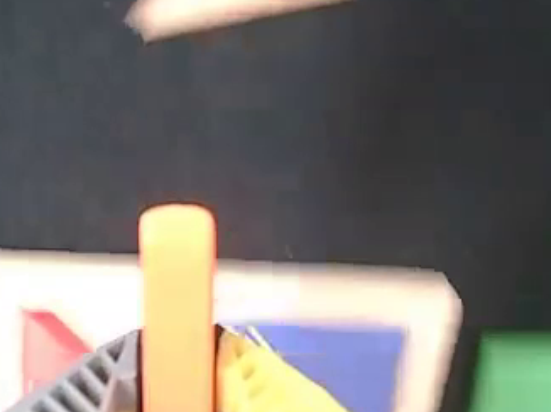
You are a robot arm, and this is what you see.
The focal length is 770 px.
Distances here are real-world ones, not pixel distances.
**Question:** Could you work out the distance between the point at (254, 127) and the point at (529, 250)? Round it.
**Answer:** The distance is about 8 centimeters.

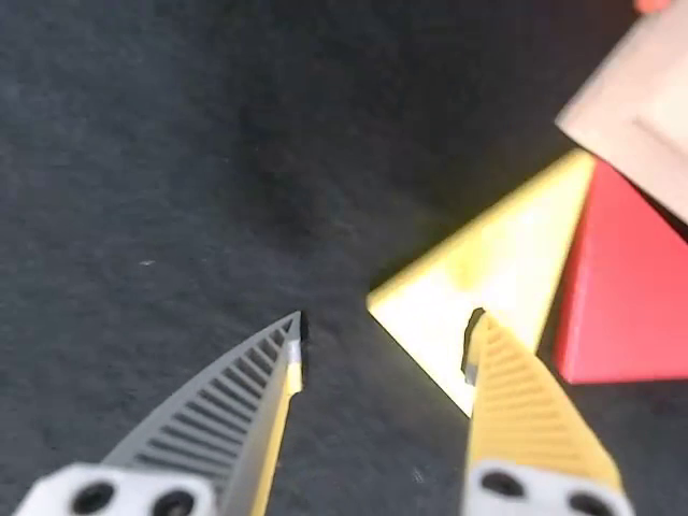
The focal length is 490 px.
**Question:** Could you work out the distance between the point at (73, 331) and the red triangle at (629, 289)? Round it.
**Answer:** The distance is about 16 centimeters.

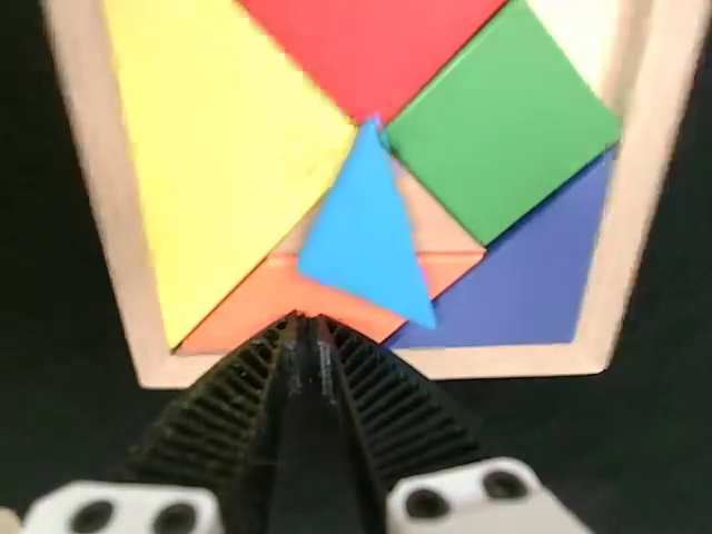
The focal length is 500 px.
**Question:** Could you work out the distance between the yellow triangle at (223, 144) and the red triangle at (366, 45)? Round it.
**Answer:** The distance is about 3 centimeters.

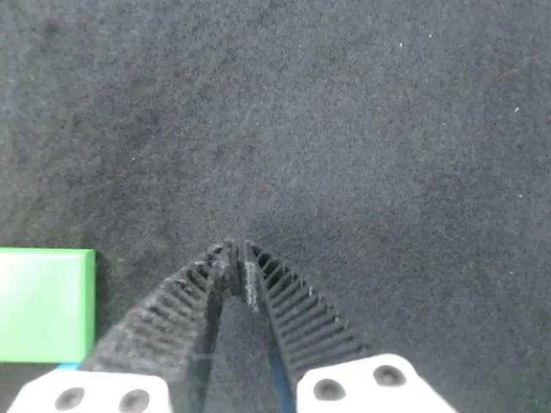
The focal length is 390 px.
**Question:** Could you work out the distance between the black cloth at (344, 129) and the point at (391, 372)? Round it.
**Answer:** The distance is about 8 centimeters.

